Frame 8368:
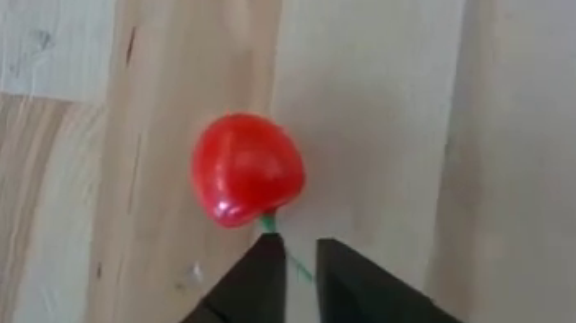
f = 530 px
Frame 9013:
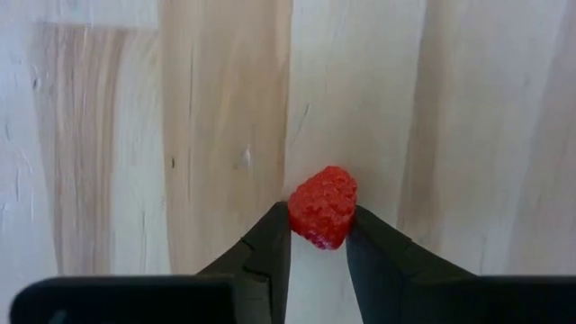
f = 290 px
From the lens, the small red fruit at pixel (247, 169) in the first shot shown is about 4.7 in away.
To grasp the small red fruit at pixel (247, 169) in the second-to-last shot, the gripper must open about 1.0 in.
